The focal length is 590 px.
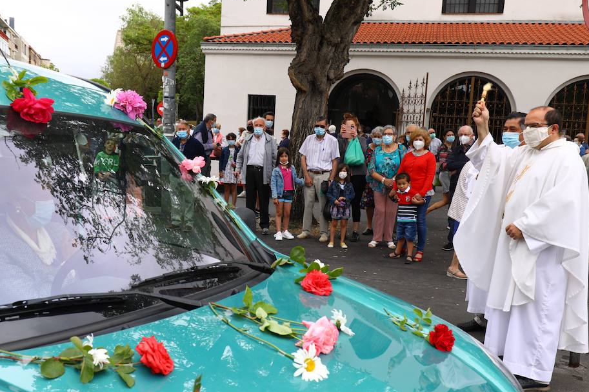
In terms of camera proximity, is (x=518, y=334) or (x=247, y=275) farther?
(x=518, y=334)

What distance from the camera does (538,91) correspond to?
65.3ft

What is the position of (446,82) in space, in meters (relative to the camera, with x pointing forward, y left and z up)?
(20.48, -5.11, 3.83)

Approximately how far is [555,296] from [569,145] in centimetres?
118

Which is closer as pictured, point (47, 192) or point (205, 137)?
point (47, 192)

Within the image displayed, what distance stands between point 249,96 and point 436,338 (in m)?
20.1

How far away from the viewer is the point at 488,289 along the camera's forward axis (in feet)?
17.8

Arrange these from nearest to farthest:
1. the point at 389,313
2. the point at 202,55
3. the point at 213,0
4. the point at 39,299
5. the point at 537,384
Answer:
the point at 39,299 → the point at 389,313 → the point at 537,384 → the point at 202,55 → the point at 213,0

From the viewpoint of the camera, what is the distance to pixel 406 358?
2243 millimetres

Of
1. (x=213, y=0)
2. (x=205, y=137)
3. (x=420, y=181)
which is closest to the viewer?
(x=420, y=181)

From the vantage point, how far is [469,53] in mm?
19980

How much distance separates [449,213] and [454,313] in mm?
2985

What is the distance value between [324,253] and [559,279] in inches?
196

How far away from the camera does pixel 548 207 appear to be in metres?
4.56

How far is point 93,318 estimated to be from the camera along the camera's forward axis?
6.11 ft

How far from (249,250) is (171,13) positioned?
942 cm

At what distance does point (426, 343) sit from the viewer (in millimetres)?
2466

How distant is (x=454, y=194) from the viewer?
9157 millimetres

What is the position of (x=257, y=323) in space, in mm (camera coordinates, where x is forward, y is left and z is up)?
(2125, 134, -462)

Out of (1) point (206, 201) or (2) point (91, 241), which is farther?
(1) point (206, 201)

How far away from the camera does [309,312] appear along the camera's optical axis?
239 centimetres

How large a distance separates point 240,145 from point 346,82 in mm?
9098

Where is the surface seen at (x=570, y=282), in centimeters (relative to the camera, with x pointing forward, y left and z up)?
(475, -214, -68)
